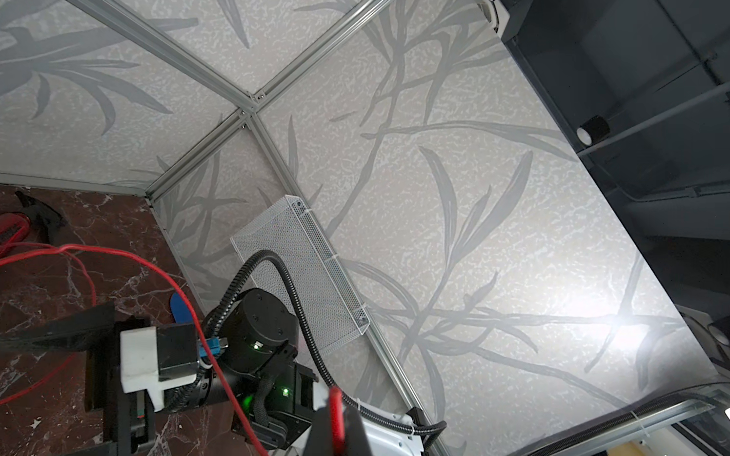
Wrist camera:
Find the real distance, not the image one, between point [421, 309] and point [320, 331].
258 mm
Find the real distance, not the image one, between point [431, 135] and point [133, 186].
801 mm
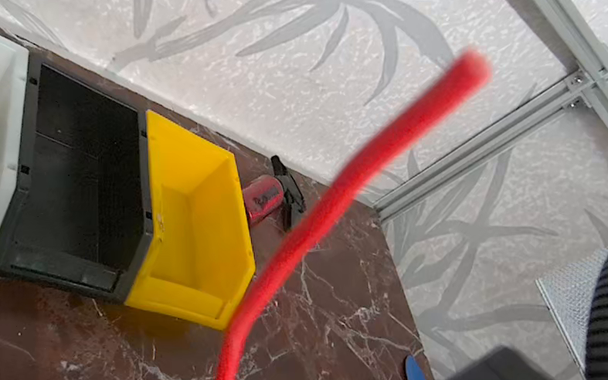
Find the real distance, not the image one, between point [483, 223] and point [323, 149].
298 mm
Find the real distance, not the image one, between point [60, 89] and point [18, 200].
141 mm
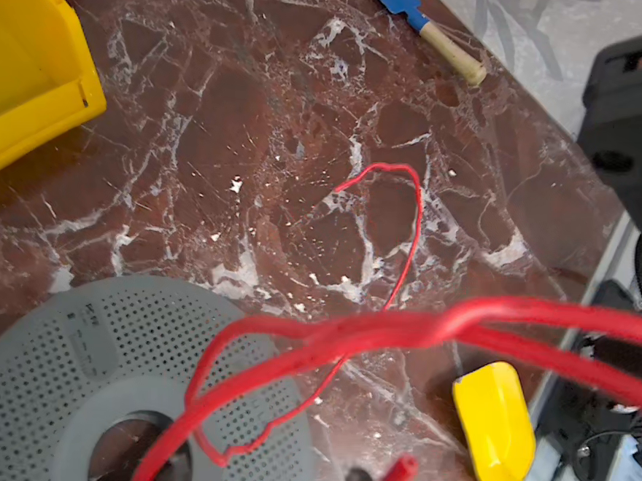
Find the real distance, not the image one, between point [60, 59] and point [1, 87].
54 mm
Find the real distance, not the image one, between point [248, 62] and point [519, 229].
329 mm
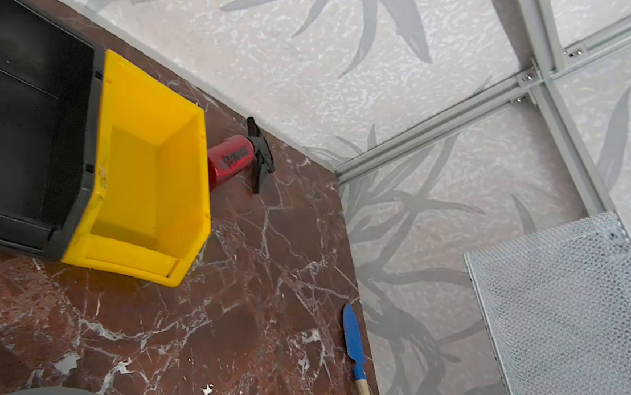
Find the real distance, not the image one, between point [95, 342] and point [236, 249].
231 mm
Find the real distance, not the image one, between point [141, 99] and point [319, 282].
408 mm
